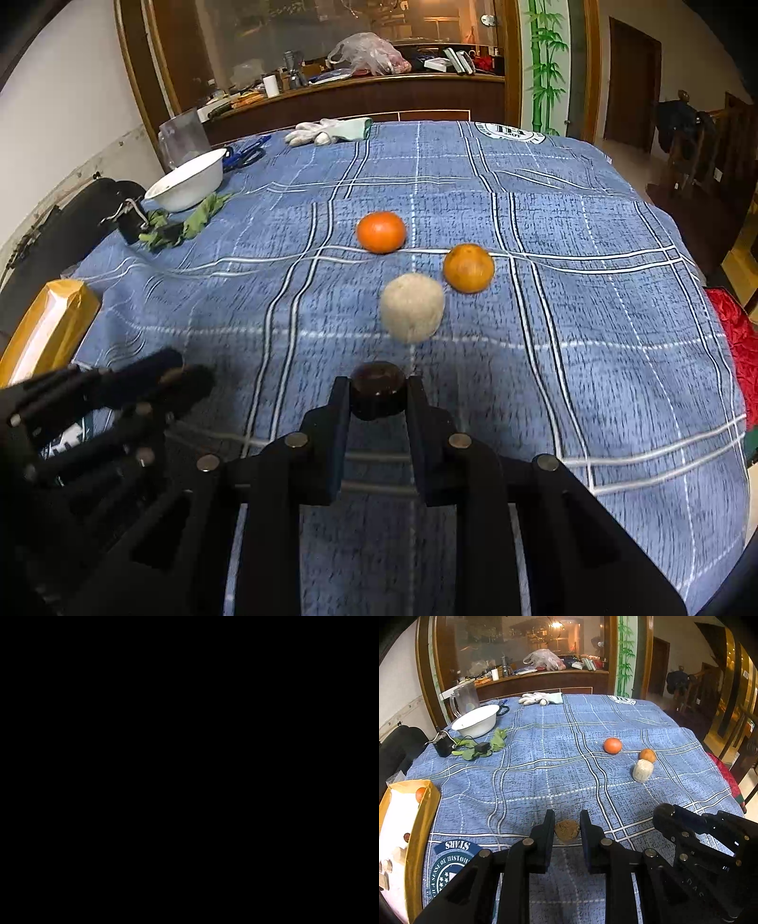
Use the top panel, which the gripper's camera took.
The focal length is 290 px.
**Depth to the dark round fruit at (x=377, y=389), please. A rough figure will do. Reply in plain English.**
Around 111 mm.

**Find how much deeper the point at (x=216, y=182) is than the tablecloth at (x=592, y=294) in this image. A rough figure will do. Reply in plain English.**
Approximately 202 mm.

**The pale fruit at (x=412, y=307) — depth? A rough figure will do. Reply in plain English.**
That's 144 mm.

